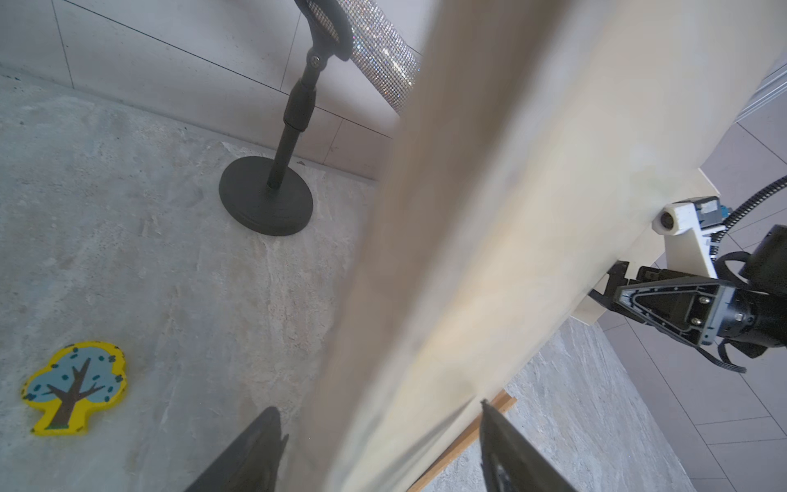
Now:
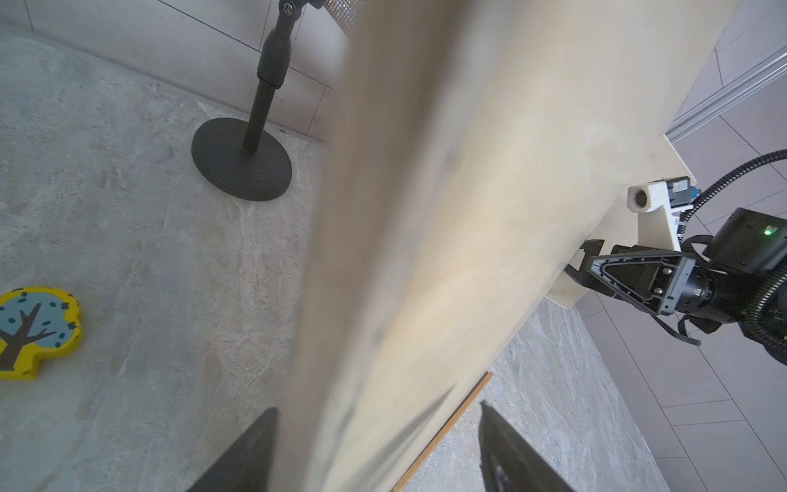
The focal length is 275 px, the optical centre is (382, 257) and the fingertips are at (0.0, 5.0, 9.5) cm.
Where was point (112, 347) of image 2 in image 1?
[154, 396]
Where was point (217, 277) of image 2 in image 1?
[247, 316]
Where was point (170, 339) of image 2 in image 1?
[207, 384]
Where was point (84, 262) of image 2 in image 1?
[126, 311]
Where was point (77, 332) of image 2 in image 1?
[124, 385]
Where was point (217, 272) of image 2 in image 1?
[248, 311]
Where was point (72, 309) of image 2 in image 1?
[119, 361]
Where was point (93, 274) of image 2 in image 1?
[134, 323]
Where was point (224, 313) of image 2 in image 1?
[256, 353]
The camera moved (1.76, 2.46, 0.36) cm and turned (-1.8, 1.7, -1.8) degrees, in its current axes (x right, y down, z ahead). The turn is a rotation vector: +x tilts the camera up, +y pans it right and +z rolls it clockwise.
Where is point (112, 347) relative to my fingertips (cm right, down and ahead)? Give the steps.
In image 1: (154, 396)
Lens distortion: small, but non-square pixels can throw off triangulation
Depth ≈ 20.3 cm
Right of the camera ≈ -20.0 cm
Down from the camera ≈ 6.2 cm
From the fingertips = (right, down, depth) - fingertips = (-20.0, 6.2, 20.3) - (0.0, 5.0, 9.5) = (-20.0, 1.2, 10.8) cm
If I closed now, would that point be between the fingertips? no
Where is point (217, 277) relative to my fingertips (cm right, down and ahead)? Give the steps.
In image 1: (247, 316)
Lens distortion: small, but non-square pixels can throw off triangulation
Depth ≈ 26.7 cm
Right of the camera ≈ -16.0 cm
Down from the camera ≈ 1.7 cm
From the fingertips = (right, down, depth) - fingertips = (-16.0, 1.7, 26.7) - (0.0, 5.0, 9.5) = (-16.0, -3.3, 17.2) cm
If I closed now, would that point be between the fingertips? no
